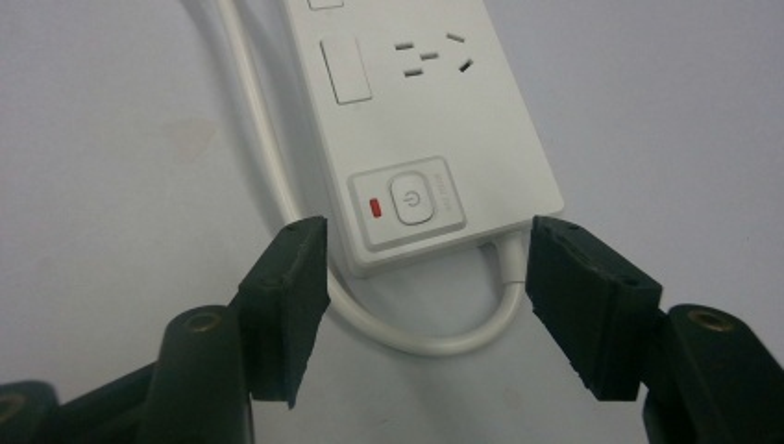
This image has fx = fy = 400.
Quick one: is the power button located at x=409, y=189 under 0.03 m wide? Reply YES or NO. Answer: YES
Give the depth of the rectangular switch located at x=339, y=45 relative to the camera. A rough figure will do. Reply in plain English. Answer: Along the camera's viewing axis, the rectangular switch located at x=339, y=45 is 0.16 m out.
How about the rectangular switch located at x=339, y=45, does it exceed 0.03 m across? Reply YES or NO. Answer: NO
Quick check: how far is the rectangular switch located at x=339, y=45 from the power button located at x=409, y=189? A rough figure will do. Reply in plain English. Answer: Measured in 3D, the distance from the rectangular switch located at x=339, y=45 to the power button located at x=409, y=189 is 0.07 m.
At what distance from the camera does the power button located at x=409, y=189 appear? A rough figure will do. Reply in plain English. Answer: Looking through the camera, the power button located at x=409, y=189 is about 0.15 m away.
